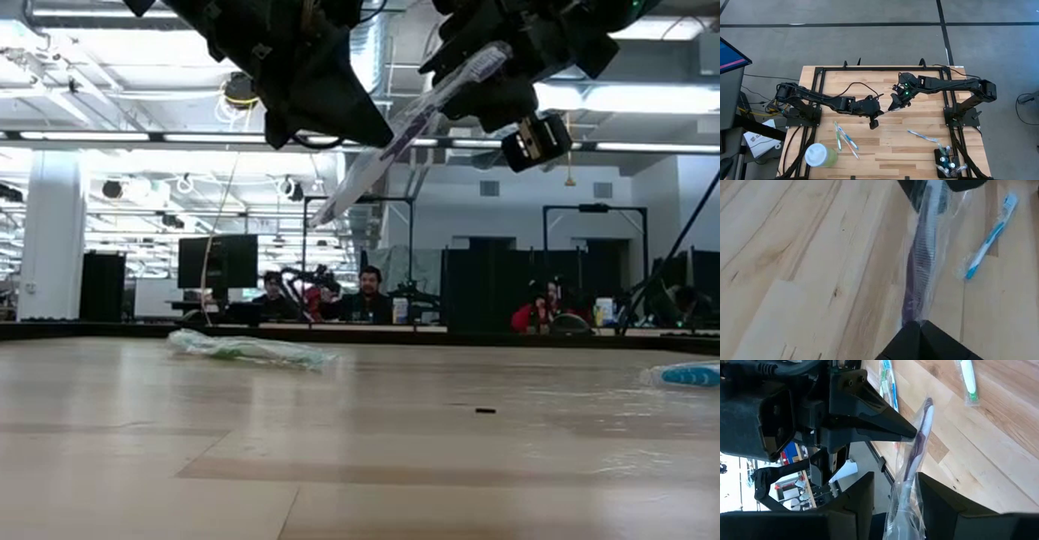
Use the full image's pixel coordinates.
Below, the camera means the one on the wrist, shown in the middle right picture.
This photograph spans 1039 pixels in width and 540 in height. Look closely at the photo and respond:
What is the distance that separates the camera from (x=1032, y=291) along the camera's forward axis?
313 mm

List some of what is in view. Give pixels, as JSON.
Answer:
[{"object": "wrapped toothbrush", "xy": [917, 311]}]

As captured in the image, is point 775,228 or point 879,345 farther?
point 775,228

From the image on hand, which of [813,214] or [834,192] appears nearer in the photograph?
[813,214]

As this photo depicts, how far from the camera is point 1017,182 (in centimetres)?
44.2

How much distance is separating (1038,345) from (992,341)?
5.3cm

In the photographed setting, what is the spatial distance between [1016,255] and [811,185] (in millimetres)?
315

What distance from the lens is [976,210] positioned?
0.39 meters

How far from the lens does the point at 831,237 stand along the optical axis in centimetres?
34.8

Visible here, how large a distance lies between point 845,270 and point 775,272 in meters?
0.08

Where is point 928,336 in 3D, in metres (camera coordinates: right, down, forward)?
(0.017, 0.022, 0.086)

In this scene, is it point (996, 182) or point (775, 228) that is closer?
point (775, 228)

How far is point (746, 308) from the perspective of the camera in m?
0.28

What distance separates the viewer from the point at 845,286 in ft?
1.00

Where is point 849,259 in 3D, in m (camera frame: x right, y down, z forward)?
(-0.036, -0.013, 0.329)

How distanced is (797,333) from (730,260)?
12.9 cm

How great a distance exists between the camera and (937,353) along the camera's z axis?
0.07m

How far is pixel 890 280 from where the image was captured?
0.31 meters
